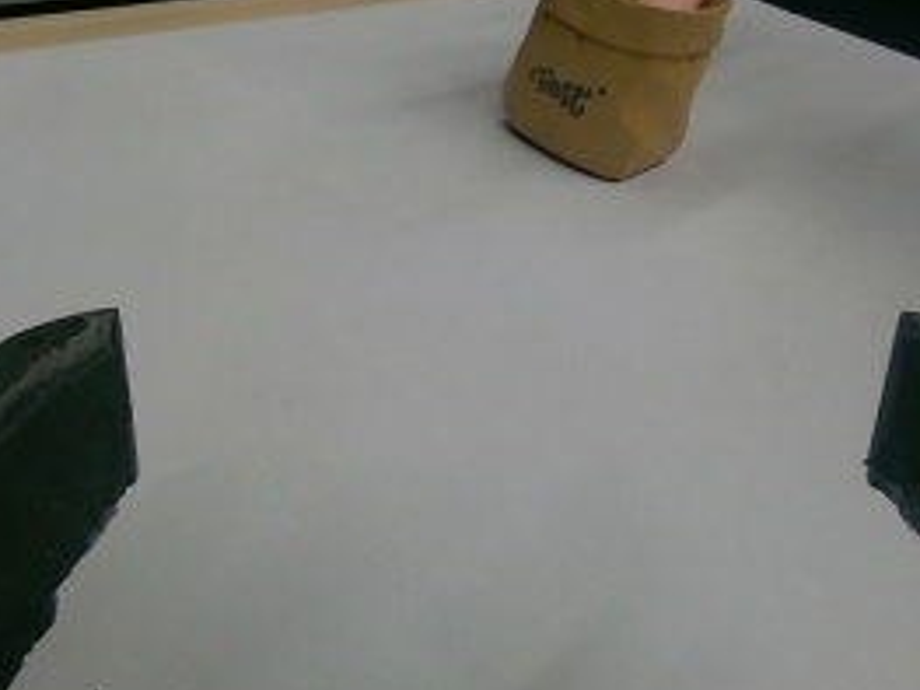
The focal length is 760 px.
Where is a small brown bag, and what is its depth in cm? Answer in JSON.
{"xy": [617, 50], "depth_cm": 30.3}
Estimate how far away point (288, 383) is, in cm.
21.3
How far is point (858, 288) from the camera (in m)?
0.302
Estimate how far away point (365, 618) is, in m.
0.161
